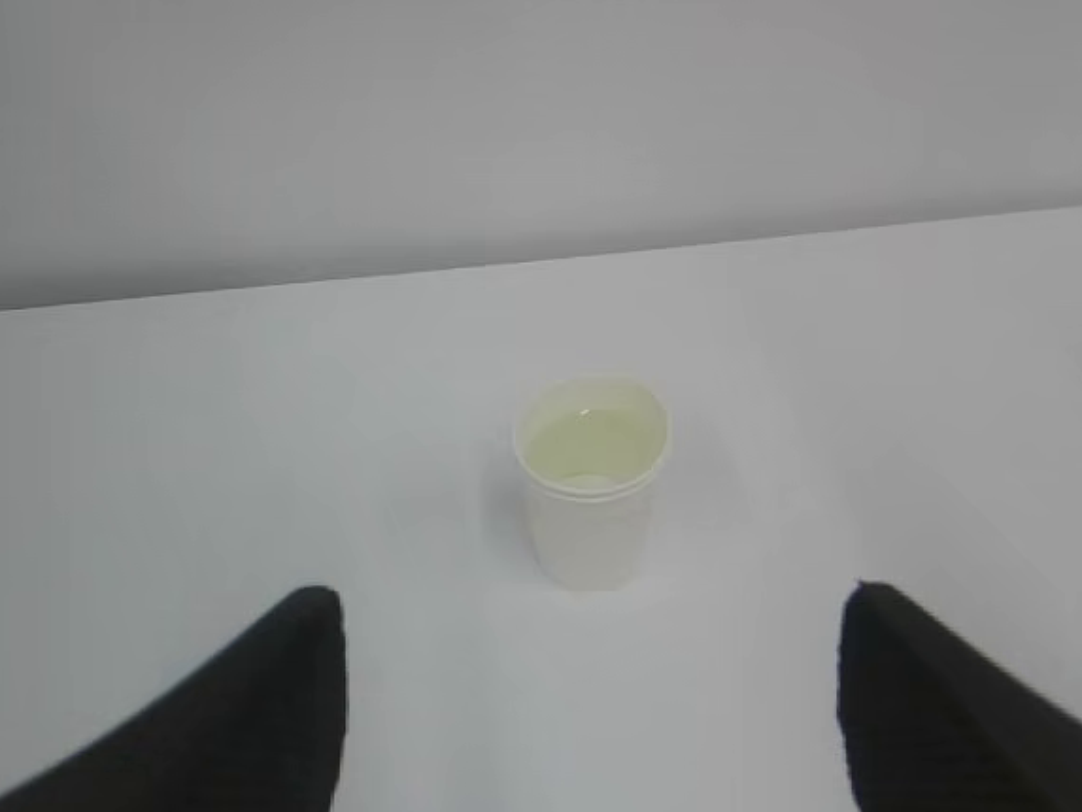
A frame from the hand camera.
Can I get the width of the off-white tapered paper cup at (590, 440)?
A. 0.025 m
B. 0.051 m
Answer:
B
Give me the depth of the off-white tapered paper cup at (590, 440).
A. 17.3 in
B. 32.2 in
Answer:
A
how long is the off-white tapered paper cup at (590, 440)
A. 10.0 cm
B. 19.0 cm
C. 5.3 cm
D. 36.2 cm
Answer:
A
